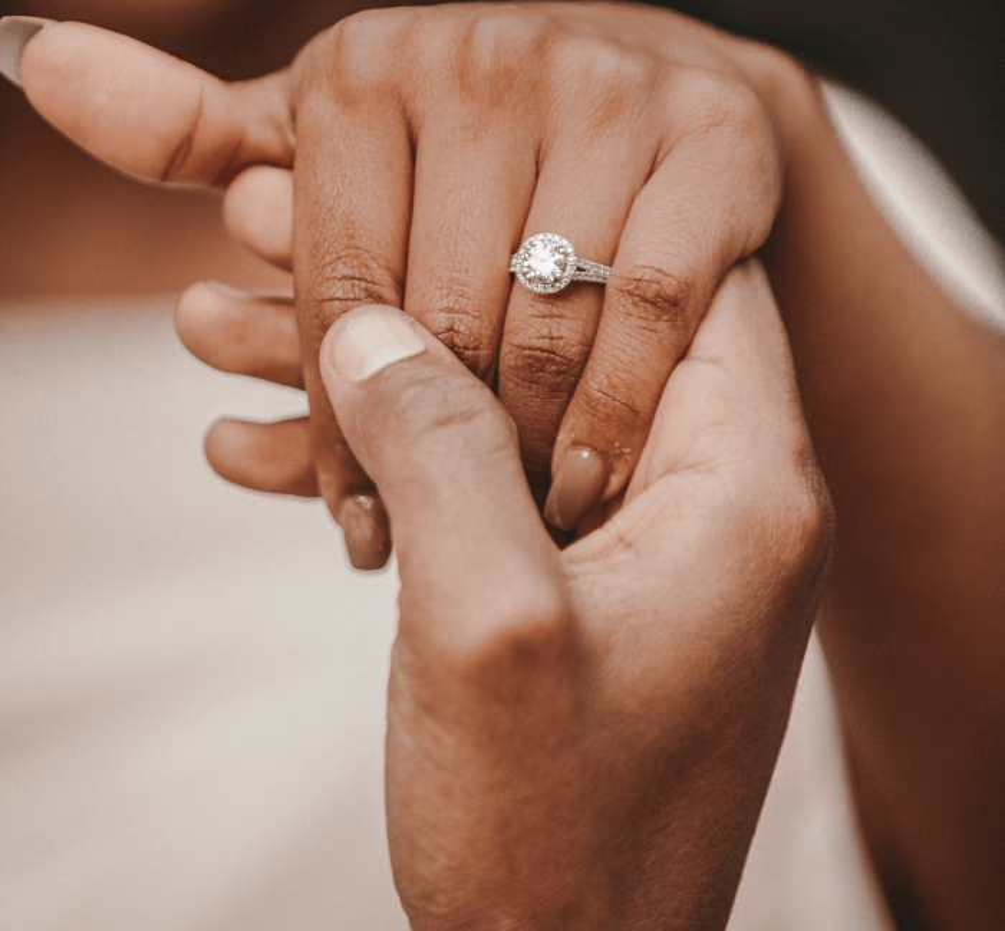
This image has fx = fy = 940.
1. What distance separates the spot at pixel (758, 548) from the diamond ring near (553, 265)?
Somewhere around 2.3 inches.
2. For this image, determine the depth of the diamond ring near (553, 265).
About 6.3 inches.
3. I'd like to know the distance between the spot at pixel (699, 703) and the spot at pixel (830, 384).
4.8 inches or so.
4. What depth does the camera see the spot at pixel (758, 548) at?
The depth is 5.3 inches.
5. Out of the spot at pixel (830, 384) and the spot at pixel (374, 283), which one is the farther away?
The spot at pixel (830, 384).
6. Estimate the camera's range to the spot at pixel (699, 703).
About 5.1 inches.
